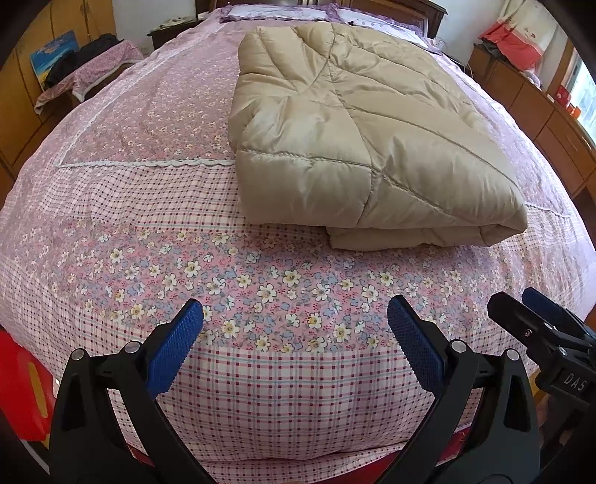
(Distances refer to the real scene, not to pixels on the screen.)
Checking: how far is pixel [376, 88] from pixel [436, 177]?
about 78 mm
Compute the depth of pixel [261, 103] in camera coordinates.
about 103 mm
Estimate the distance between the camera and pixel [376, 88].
about 127 mm
